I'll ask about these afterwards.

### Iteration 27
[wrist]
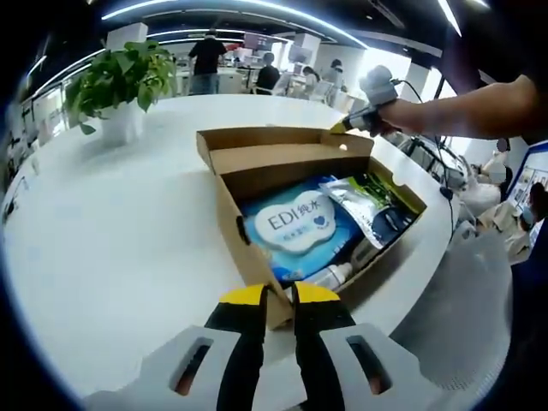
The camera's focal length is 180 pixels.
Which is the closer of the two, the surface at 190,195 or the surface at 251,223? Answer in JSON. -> {"estimate": "surface at 251,223"}
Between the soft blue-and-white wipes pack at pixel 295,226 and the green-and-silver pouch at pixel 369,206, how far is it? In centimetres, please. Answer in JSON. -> {"estimate_cm": 10.8}
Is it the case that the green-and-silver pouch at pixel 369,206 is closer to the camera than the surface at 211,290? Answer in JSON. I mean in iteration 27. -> {"estimate": false}

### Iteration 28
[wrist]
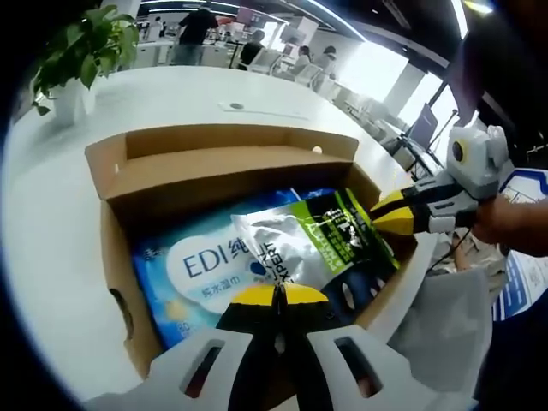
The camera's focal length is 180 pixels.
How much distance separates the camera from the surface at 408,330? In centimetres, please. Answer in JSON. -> {"estimate_cm": 18.6}
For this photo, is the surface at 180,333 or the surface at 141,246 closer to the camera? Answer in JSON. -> {"estimate": "surface at 180,333"}
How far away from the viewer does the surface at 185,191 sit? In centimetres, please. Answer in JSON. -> {"estimate_cm": 12.5}
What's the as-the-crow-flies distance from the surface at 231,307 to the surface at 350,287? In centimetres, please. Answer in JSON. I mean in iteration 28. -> {"estimate_cm": 10.5}
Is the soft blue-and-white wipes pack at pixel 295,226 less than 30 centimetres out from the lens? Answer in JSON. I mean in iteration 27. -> {"estimate": true}

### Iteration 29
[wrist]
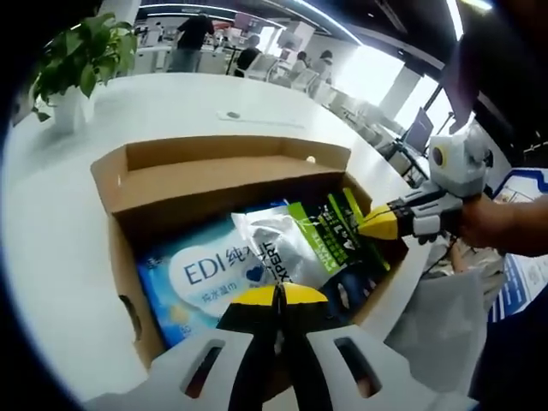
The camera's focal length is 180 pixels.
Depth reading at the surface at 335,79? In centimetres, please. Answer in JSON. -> {"estimate_cm": 432.3}

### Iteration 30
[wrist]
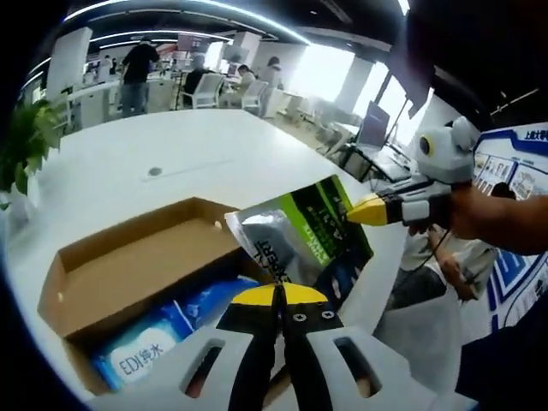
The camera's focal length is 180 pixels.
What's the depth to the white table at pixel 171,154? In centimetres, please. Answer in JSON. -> {"estimate_cm": 46.6}
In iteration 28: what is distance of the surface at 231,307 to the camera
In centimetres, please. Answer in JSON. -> {"estimate_cm": 7.8}
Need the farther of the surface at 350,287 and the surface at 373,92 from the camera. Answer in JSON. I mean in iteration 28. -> {"estimate": "surface at 373,92"}
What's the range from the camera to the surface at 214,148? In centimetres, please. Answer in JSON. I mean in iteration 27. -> {"estimate_cm": 27.7}
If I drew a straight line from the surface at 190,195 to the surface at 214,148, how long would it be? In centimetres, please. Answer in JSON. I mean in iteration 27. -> {"estimate_cm": 8.8}
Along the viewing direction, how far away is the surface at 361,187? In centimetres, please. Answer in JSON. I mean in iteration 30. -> {"estimate_cm": 71.0}
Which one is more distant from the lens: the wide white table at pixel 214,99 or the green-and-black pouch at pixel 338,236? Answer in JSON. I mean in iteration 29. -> {"estimate": "wide white table"}
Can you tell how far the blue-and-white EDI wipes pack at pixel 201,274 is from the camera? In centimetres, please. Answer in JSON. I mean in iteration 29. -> {"estimate_cm": 14.1}
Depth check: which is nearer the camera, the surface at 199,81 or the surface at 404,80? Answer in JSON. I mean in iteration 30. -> {"estimate": "surface at 404,80"}
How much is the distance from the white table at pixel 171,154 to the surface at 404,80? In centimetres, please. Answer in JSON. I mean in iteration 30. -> {"estimate_cm": 101.5}
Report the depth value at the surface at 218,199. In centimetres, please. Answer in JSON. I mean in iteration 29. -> {"estimate_cm": 15.5}
